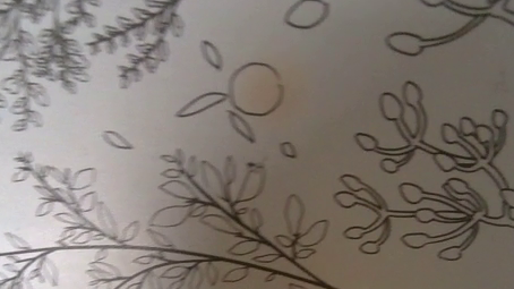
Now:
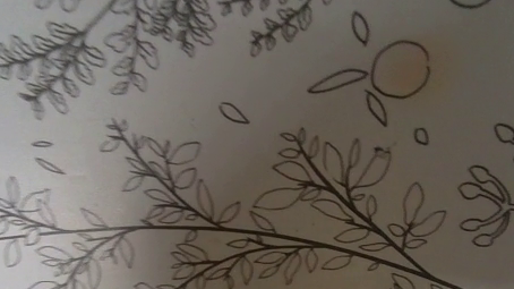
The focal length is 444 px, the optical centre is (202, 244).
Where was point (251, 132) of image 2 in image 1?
[135, 156]
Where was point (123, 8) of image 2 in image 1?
[12, 56]
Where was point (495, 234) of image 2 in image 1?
[380, 240]
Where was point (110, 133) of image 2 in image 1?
[18, 165]
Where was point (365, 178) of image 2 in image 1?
[244, 192]
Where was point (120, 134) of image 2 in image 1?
[27, 165]
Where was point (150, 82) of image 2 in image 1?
[44, 117]
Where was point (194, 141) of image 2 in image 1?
[88, 167]
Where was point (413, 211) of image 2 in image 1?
[296, 222]
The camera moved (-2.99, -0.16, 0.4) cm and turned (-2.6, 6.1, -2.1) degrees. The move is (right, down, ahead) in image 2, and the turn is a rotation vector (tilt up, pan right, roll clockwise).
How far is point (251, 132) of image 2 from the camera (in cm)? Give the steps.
Match in image 1: (135, 156)
Lens distortion: small
Corrected for the turn = (135, 156) rotated by (2.6, -6.1, 2.1) degrees = (89, 129)
Shift in x = 89 - 251 = -162 px
Pixels from centre = 89 - 202 = -113 px
Depth = (focal length × move right - pixels from centre × move ahead) / shift = (444 × (-2.99) - (-113) × 0.4) / (-162) = (-1327.56 - (-45.2)) / (-162) = -1282.36 / (-162) = 7.9 cm
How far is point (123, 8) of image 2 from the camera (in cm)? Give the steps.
Match in image 1: (12, 56)
Lens distortion: small
Corrected for the turn = (12, 56) rotated by (2.6, -6.1, 2.1) degrees = (-44, 12)
Shift in x = -44 - 123 = -167 px
Pixels from centre = -44 - 202 = -246 px
Depth = (focal length × move right - pixels from centre × move ahead) / shift = (444 × (-2.99) - (-246) × 0.4) / (-167) = (-1327.56 - (-98.4)) / (-167) = -1229.16 / (-167) = 7.4 cm
